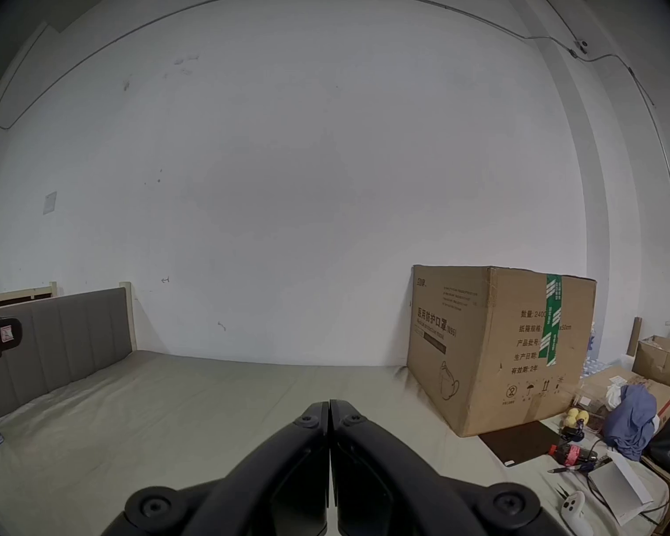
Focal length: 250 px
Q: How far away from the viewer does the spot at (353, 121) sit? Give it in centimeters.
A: 115.3 cm
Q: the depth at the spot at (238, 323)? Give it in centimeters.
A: 113.8 cm
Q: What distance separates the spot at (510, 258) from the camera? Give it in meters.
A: 1.185 m
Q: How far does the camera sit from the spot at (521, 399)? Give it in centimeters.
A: 55.6 cm
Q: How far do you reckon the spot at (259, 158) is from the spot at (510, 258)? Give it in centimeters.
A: 143.2 cm
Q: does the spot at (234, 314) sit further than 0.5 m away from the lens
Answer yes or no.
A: yes
